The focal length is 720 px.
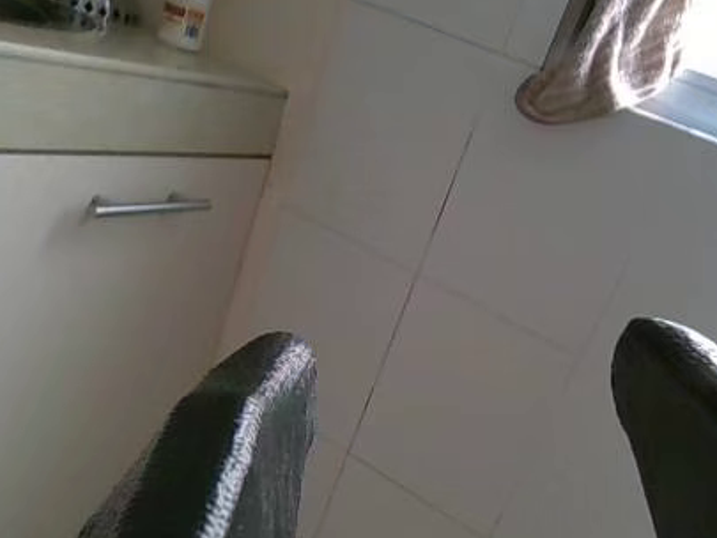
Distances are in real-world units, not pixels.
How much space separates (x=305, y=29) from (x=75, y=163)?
12.81 inches

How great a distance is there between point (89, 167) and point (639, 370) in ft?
2.027

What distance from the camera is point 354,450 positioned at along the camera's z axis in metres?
0.863

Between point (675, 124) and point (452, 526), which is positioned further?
point (452, 526)

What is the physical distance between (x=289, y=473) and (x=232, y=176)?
0.759 m

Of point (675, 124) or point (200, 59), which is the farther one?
point (200, 59)

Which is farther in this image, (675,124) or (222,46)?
(222,46)

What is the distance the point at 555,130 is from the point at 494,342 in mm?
228

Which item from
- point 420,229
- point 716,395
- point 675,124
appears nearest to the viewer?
point 716,395

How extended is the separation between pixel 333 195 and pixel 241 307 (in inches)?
7.74

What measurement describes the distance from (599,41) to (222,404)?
0.649 meters

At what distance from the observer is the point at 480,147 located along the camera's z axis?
2.422 feet

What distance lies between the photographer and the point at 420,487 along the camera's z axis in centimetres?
82.3

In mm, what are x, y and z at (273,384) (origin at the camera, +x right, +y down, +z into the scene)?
(-9, 13, 79)

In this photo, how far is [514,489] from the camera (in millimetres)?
765

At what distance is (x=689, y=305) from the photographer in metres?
0.648

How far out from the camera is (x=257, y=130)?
82.5cm

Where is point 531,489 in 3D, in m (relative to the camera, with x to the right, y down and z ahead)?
(0.188, 0.238, 0.756)

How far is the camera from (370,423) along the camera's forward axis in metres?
0.847

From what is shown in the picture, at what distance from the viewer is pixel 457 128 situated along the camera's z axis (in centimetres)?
74.9

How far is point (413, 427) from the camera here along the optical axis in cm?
81.9

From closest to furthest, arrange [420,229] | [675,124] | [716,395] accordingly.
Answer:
[716,395], [675,124], [420,229]

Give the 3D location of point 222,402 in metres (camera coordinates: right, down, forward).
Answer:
(-0.013, 0.013, 0.072)
